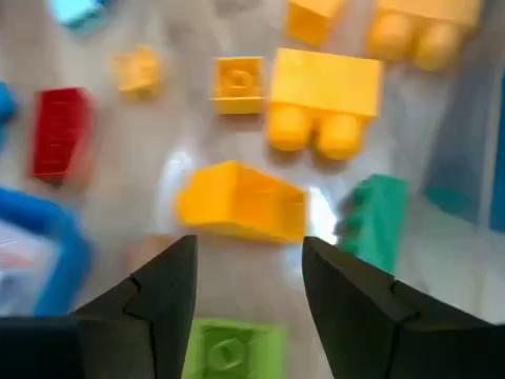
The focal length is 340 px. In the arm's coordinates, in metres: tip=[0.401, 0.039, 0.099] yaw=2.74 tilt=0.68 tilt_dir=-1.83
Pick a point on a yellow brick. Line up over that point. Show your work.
Yellow brick: at (238, 96)
Going straight down, the gripper lands at: (256, 275)
Gap right in the image ~ -0.008 m
Gap up in the image ~ 0.115 m
Image right, in the arm's axes = (cos(yaw), sin(yaw)) = (cos(2.74), sin(2.74)) = (-0.920, 0.391)
Image up, in the arm's axes = (-sin(yaw), cos(yaw)) = (-0.391, -0.920)
Move = gap right * image right + gap up * image up = -0.008 * (-0.920, 0.391) + 0.115 * (-0.391, -0.920) = (-0.038, -0.109) m
Goal = tip + move = (0.401, 0.039) + (-0.038, -0.109) = (0.363, -0.070) m
Distance to move = sqrt((-0.038)**2 + (-0.109)**2) = 0.115 m
Lined up before moving (within 0.02 m)? 0.115 >= 0.02, so no
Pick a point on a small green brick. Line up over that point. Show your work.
Small green brick: at (374, 220)
Going straight down, the gripper lands at: (256, 275)
Gap right in the image ~ 0.064 m
Gap up in the image ~ 0.026 m
Image right, in the arm's axes = (cos(yaw), sin(yaw)) = (cos(2.74), sin(2.74)) = (-0.920, 0.391)
Image up, in the arm's axes = (-sin(yaw), cos(yaw)) = (-0.391, -0.920)
Move = gap right * image right + gap up * image up = 0.064 * (-0.920, 0.391) + 0.026 * (-0.391, -0.920) = (-0.069, 0.001) m
Goal = tip + move = (0.401, 0.039) + (-0.069, 0.001) = (0.332, 0.040) m
Distance to move = sqrt((-0.069)**2 + 0.001**2) = 0.069 m
Lined up before moving (within 0.02 m)? 0.069 >= 0.02, so no
